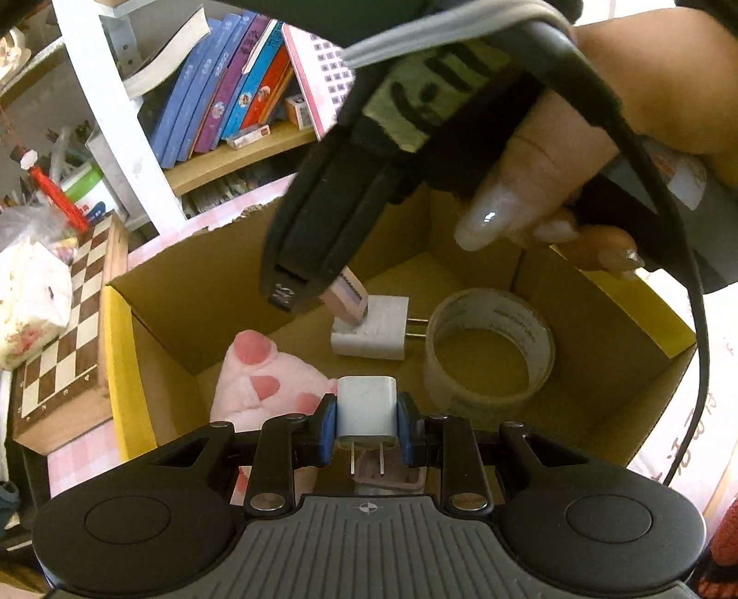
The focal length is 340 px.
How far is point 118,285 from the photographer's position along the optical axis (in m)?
0.163

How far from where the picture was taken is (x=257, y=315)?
24.7 centimetres

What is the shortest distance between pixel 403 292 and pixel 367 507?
229 millimetres

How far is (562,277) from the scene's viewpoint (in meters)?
0.176

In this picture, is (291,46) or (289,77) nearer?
(291,46)

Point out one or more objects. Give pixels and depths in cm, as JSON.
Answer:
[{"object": "white charger", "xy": [373, 332], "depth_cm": 23.2}]

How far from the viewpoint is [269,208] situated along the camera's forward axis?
0.191 m

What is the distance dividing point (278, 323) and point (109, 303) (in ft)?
0.450

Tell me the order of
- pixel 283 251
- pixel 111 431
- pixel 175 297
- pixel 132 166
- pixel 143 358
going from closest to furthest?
pixel 283 251
pixel 143 358
pixel 175 297
pixel 111 431
pixel 132 166

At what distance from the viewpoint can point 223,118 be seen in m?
0.383

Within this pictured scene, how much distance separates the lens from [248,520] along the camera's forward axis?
0.181 ft

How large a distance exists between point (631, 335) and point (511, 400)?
0.253ft

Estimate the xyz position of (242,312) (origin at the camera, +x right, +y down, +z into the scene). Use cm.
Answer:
(-9.1, -0.5, 23.6)

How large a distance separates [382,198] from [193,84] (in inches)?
17.75

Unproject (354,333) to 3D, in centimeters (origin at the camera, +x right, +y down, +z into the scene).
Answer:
(-1.0, 1.0, 23.3)

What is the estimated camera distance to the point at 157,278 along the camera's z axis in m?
0.177

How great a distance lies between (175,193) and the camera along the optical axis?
0.372m

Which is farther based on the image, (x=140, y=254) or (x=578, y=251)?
(x=140, y=254)
